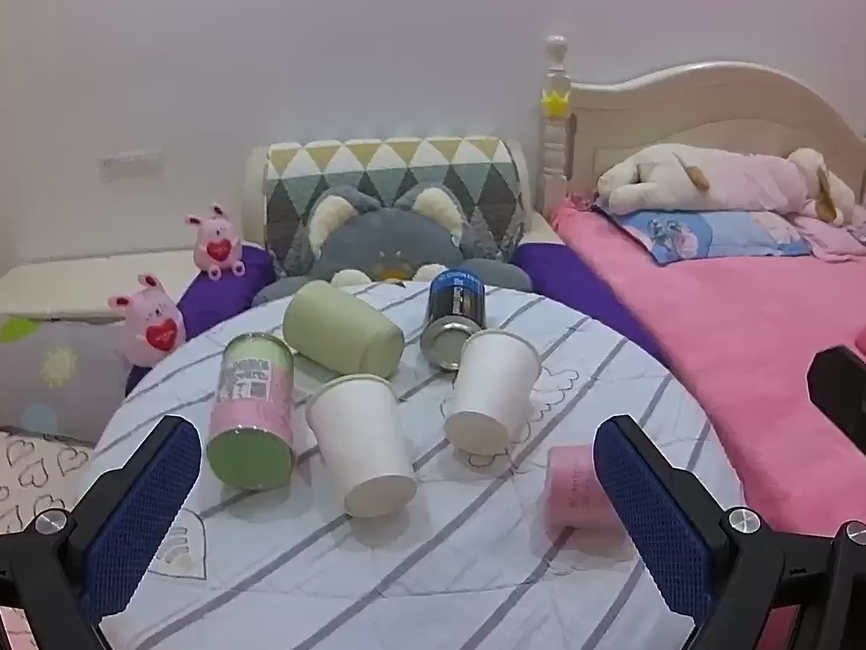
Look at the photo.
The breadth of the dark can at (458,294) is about 5.7 centimetres.
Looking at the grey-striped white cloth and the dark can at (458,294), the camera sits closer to the grey-striped white cloth.
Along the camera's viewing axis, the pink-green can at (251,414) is 31.7 centimetres out.
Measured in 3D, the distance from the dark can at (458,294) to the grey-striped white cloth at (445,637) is 32.3 centimetres.
